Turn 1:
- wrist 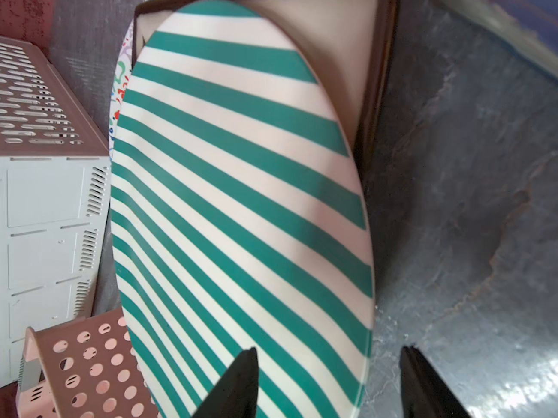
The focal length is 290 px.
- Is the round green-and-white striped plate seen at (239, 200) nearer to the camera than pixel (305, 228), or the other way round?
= pixel (305, 228)
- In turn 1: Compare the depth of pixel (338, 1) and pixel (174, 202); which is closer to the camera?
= pixel (338, 1)
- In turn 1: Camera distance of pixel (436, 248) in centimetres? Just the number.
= 11.8
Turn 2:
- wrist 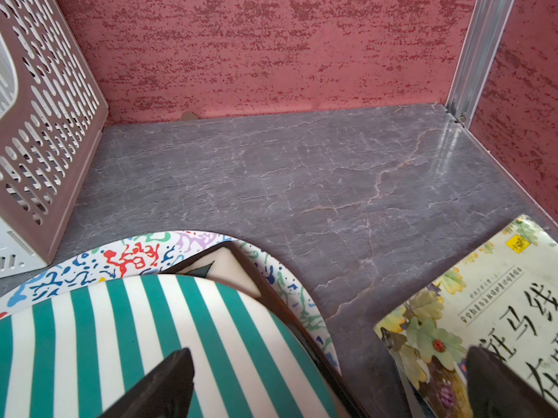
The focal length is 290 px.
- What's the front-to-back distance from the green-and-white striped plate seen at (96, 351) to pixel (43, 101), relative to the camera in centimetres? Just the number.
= 11.6
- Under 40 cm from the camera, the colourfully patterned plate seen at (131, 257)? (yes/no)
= Yes
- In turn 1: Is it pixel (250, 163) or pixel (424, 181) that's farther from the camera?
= pixel (250, 163)
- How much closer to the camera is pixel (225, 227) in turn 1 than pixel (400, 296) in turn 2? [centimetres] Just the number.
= 4.7
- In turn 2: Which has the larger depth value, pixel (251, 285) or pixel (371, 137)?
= pixel (371, 137)
